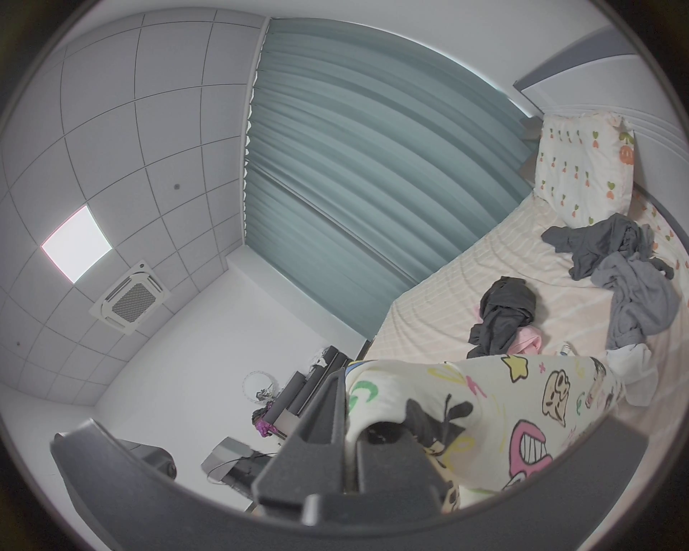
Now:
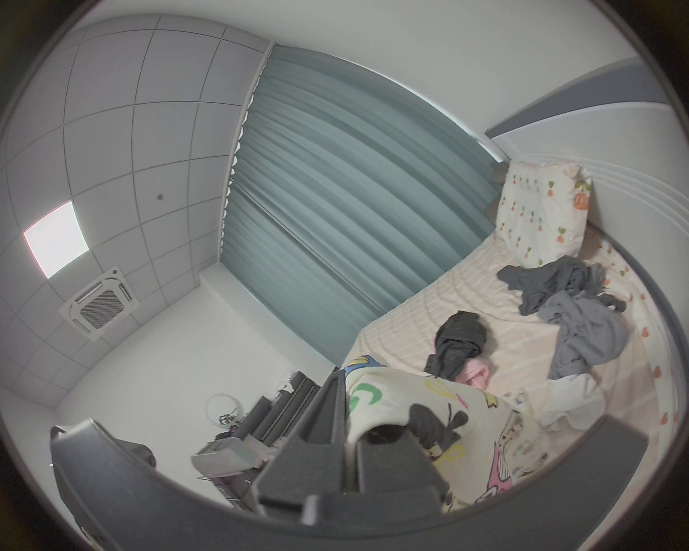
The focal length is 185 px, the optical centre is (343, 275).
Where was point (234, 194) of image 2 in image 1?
[251, 175]
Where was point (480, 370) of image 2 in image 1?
[533, 340]
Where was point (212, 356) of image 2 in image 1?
[246, 336]
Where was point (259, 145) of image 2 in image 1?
[271, 120]
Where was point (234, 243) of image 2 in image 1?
[257, 224]
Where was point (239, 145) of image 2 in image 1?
[250, 124]
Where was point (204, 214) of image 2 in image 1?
[224, 198]
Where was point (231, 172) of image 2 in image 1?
[246, 152]
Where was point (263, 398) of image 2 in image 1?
[297, 373]
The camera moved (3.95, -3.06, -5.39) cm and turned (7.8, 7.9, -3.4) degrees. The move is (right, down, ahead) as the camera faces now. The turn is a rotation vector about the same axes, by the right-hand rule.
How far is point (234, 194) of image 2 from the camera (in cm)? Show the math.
Match in image 1: (251, 175)
Lens distortion: too large to triangulate
Depth by eye ~ 213.2 cm
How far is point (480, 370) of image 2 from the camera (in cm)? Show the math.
Match in image 1: (533, 340)
Lens distortion: too large to triangulate
Depth by eye ~ 43.8 cm
